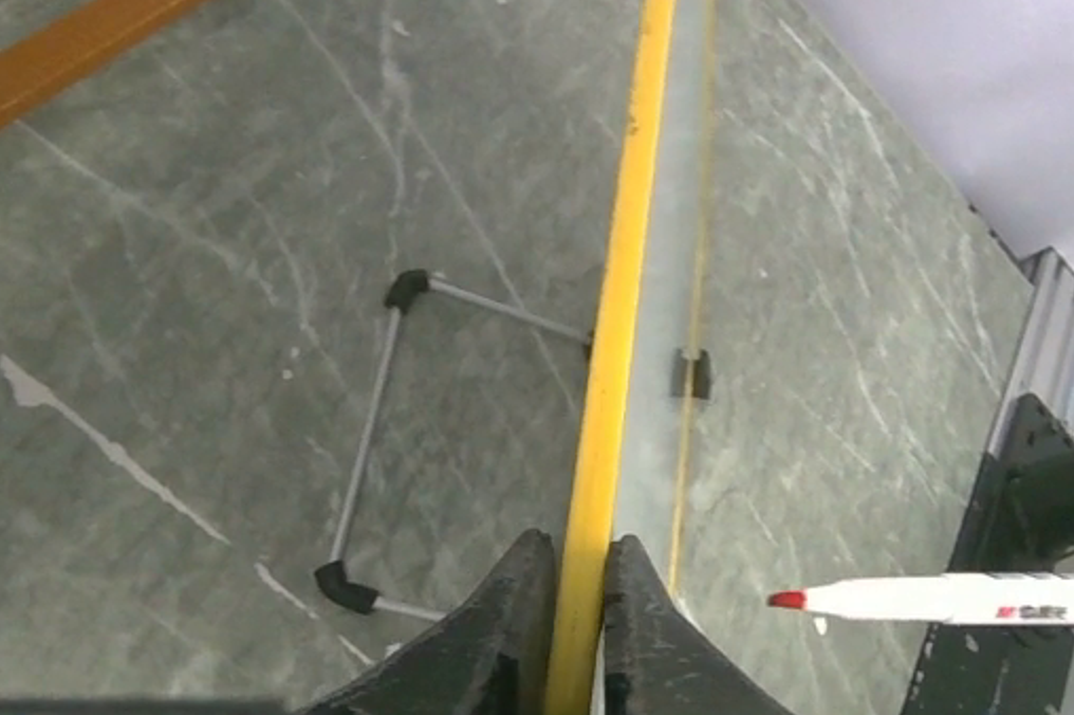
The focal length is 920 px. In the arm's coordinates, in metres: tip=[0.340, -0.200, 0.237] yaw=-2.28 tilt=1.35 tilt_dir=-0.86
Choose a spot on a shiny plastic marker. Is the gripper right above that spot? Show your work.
Shiny plastic marker: pixel (960, 597)
Spot straight below the gripper: (252, 709)
Offset right in the picture ~ 0.074 m
Offset up in the picture ~ 0.000 m
Picture right, in the arm's axes = (cos(yaw), sin(yaw)) = (cos(-2.28), sin(-2.28)) = (-0.651, -0.759)
Picture up, in the arm's axes = (-sin(yaw), cos(yaw)) = (0.759, -0.651)
Move = offset right * picture right + offset up * picture up = 0.074 * (-0.651, -0.759) + 0.000 * (0.759, -0.651) = (-0.048, -0.056) m
Target = tip + move = (0.340, -0.200) + (-0.048, -0.056) = (0.292, -0.256) m
Distance to move = sqrt((-0.048)**2 + (-0.056)**2) = 0.074 m
Lined up (within 0.02 m)? 0.074 >= 0.02, so no
